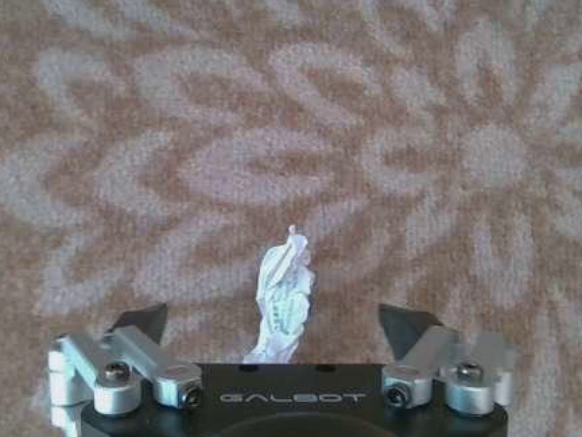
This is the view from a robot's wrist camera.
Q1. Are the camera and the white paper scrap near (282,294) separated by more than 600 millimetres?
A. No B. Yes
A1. A

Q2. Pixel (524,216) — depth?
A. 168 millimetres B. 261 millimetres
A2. B

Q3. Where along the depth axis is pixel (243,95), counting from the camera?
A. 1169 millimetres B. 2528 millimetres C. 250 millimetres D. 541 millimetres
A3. C

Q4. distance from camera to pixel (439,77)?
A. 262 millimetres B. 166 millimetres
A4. A

